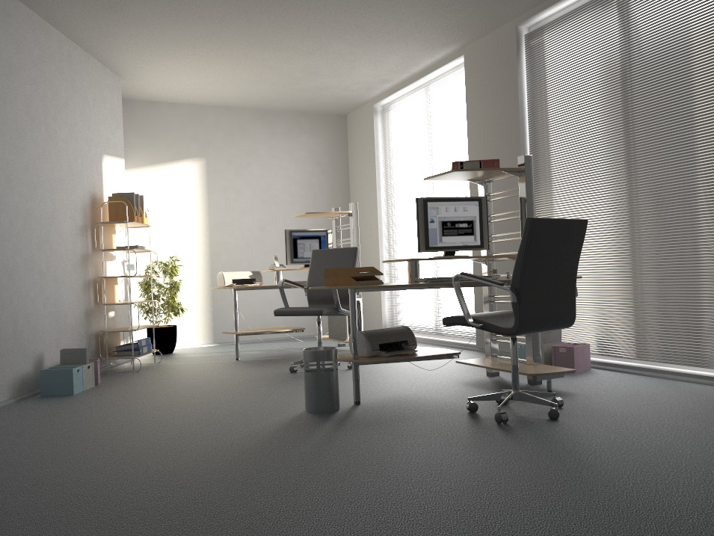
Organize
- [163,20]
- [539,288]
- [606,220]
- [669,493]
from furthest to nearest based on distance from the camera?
[163,20], [606,220], [539,288], [669,493]

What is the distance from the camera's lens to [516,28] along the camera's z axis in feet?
19.2

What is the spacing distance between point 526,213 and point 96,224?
4036 millimetres

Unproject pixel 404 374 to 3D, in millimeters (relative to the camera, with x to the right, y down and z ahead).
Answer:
(378, 838, 5221)

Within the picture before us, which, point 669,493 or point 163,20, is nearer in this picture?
point 669,493

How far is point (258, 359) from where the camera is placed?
258 inches

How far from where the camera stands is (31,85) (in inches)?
205

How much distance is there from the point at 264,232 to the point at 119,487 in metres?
6.08

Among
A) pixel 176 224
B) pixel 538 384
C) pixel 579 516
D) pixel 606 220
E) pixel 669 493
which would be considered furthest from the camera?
pixel 176 224

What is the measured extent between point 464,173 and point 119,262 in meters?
3.96

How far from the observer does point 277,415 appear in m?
3.86

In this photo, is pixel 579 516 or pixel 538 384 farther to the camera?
pixel 538 384

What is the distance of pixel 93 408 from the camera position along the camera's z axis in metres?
4.33

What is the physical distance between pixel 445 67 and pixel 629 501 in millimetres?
5560

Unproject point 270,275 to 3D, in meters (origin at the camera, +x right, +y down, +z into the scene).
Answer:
(-1.12, 0.10, 8.57)

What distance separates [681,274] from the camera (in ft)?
14.7

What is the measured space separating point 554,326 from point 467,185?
3574 millimetres

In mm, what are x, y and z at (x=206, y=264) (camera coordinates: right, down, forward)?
(-1860, -46, 8222)

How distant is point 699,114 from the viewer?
14.2 ft

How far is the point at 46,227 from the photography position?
5338 mm

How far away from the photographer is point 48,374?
16.2 feet

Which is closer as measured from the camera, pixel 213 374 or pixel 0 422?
pixel 0 422

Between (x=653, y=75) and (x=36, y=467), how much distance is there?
4482 mm
